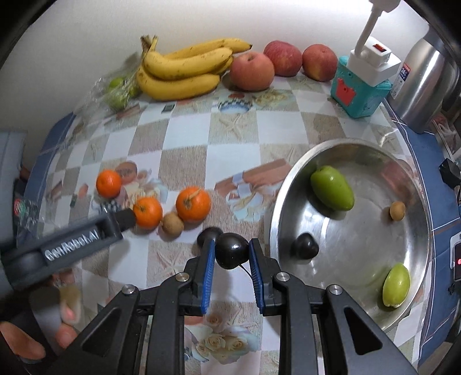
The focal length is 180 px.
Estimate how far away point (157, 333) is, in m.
0.04
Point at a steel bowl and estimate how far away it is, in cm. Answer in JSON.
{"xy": [288, 196], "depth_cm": 16.2}
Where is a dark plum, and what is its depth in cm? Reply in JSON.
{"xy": [232, 251], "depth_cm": 11.8}
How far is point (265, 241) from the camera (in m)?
0.18
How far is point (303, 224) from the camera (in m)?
0.18
